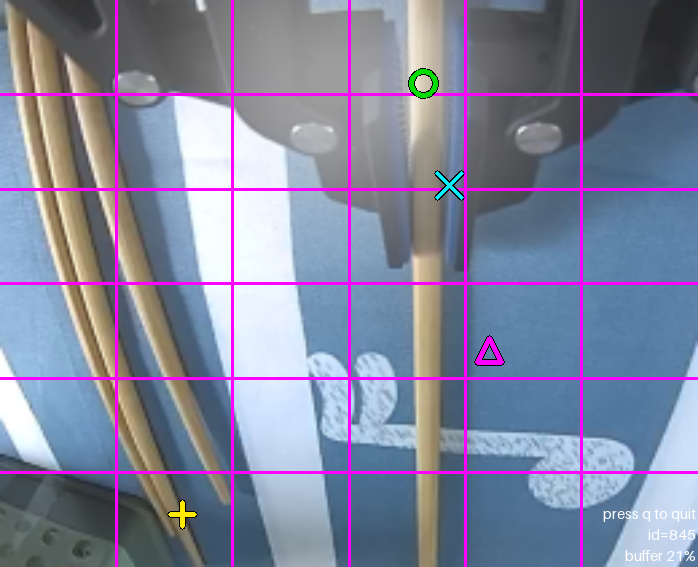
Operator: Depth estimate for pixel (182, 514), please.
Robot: 21.3 cm or so.
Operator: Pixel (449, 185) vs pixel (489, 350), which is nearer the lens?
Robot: Pixel (449, 185) is the nearer one.
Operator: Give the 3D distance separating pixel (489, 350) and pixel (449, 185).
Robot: I get 6.1 cm.
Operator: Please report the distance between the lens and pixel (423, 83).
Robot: Its depth is about 11.3 cm.
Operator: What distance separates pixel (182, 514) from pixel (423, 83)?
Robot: Looks like 18.5 cm.
